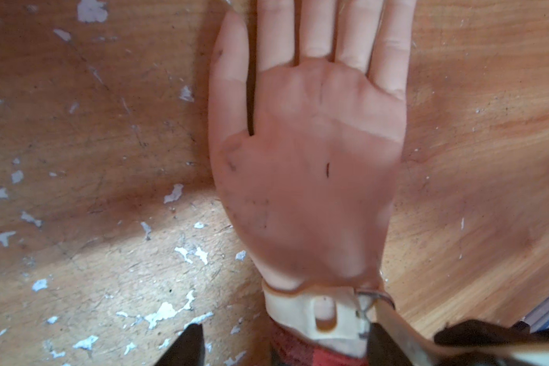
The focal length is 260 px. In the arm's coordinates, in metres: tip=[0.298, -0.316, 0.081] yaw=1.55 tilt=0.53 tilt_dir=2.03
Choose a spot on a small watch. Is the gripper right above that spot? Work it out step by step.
Small watch: at (325, 313)
Spot straight below the gripper: (232, 258)
Gap right in the picture: about 0.029 m
Gap up in the picture: about -0.011 m
Picture right, in the arm's axes = (cos(yaw), sin(yaw)) = (cos(1.55), sin(1.55)) = (0.021, 1.000)
Picture up, in the arm's axes = (-sin(yaw), cos(yaw)) = (-1.000, 0.021)
Move = gap right * picture right + gap up * picture up = 0.029 * (0.021, 1.000) + (-0.011) * (-1.000, 0.021) = (0.012, 0.029) m
Goal = tip + move = (0.298, -0.316) + (0.012, 0.029) = (0.310, -0.287) m
Distance to move = sqrt(0.012^2 + 0.029^2) = 0.031 m
Lined up (within 0.02 m)? 0.031 >= 0.02, so no
